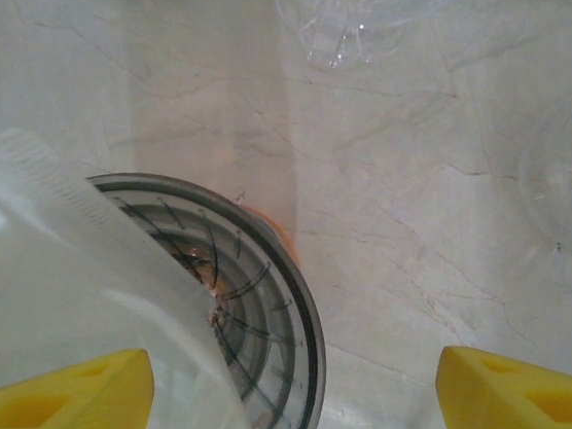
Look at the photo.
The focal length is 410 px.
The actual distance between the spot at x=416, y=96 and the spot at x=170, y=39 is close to 170 mm.
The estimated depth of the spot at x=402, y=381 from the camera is 270 mm.
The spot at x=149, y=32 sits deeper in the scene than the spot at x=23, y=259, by 168 mm.
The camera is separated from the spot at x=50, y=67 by 275 mm.
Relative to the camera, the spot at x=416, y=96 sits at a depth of 270 mm.
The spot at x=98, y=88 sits 274 mm from the camera.
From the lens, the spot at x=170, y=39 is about 273 mm away.
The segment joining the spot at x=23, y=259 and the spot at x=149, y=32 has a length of 217 mm.
